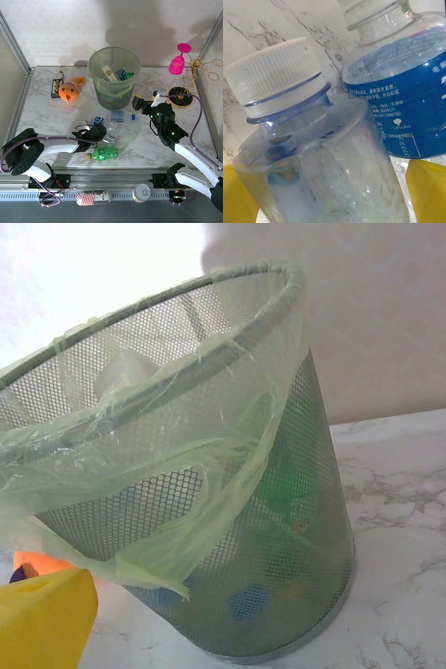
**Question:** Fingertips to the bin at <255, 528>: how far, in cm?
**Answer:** 14.9 centimetres.

